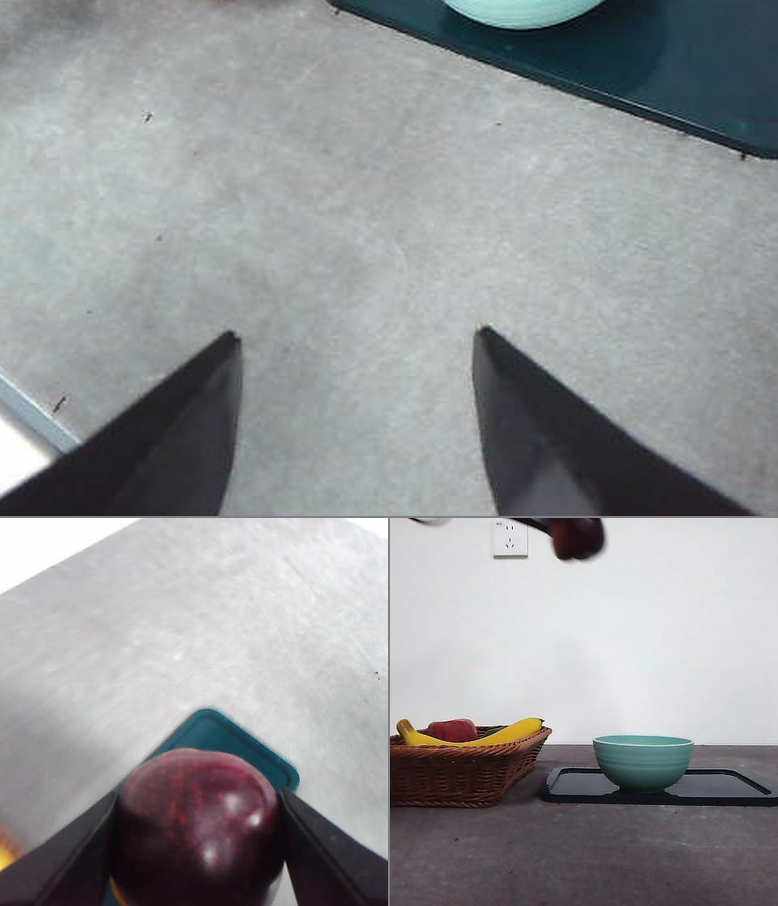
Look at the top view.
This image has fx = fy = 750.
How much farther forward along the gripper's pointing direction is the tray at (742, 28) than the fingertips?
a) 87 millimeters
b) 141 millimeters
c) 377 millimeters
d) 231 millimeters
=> d
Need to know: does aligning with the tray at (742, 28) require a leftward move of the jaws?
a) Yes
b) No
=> b
